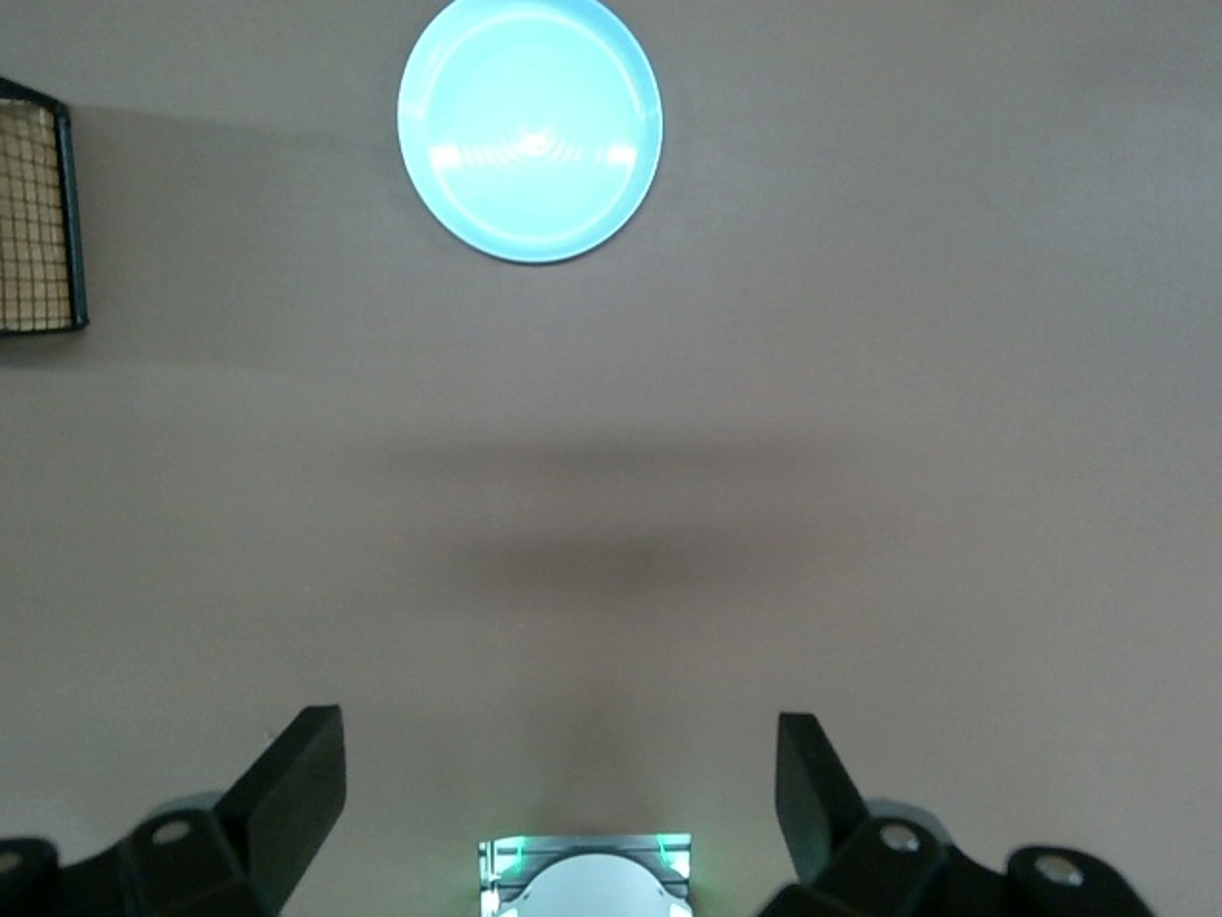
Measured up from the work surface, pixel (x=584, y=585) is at 0.0 cm.
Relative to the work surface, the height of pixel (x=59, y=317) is 1.7 cm.
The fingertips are 42.9 cm off the work surface.
